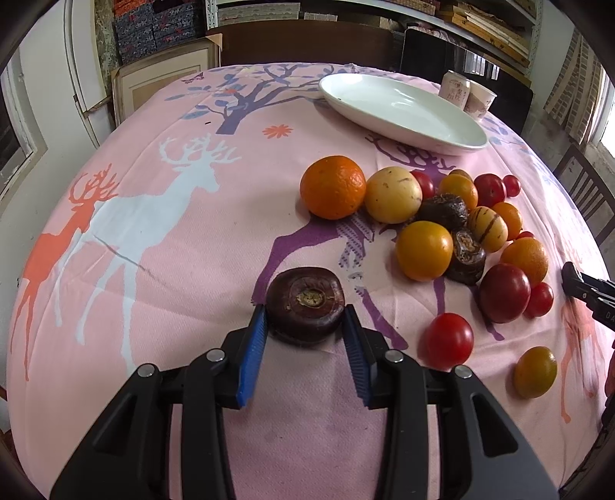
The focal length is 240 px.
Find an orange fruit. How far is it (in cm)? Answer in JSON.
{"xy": [331, 190], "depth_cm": 14.2}
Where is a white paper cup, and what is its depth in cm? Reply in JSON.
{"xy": [481, 106], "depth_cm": 32.5}
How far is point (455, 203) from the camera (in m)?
0.137
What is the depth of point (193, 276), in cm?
13.6
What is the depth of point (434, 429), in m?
0.089
